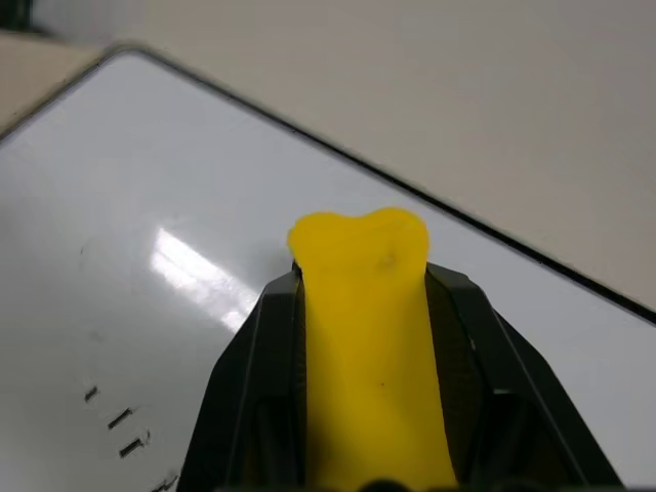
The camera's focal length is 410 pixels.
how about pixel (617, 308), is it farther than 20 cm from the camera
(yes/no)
no
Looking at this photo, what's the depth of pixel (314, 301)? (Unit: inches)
It's roughly 4 in from the lens.
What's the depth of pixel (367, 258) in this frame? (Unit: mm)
It's 99 mm away.
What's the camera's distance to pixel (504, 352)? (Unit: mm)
That's 67 mm.
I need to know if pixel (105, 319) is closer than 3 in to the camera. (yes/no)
no
